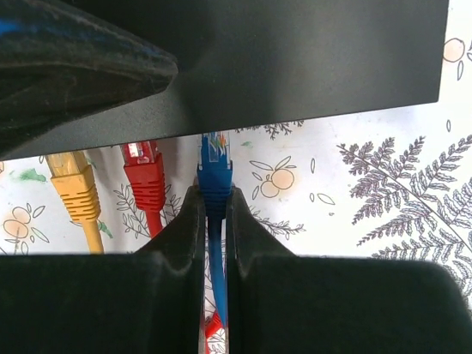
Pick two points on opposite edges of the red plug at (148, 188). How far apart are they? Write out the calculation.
Physical size ≈ 1.2 cm
Edge pixels: (133, 191), (164, 187)
Apparent size = √((164 - 133)² + (191 - 187)²) = 31 px
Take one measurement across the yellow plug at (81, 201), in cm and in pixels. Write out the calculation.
Physical size ≈ 1.2 cm
Edge pixels: (65, 206), (97, 198)
Apparent size = √((97 - 65)² + (206 - 198)²) = 33 px
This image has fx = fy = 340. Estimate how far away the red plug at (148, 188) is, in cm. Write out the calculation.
Distance from the camera = focal length · physical size / apparent size = 340 · 1.2 / 31 = 13.2 cm
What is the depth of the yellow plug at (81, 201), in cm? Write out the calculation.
Distance from the camera = focal length · physical size / apparent size = 340 · 1.2 / 33 = 12.4 cm
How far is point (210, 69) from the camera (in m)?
0.101
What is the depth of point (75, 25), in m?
0.050
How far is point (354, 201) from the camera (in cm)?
14.9
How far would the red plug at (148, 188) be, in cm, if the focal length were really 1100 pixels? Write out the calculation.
Distance from the camera = focal length · physical size / apparent size = 1100 · 1.2 / 31 = 42.6 cm
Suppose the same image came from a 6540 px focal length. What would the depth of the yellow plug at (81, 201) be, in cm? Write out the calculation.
Distance from the camera = focal length · physical size / apparent size = 6540 · 1.2 / 33 = 237.8 cm
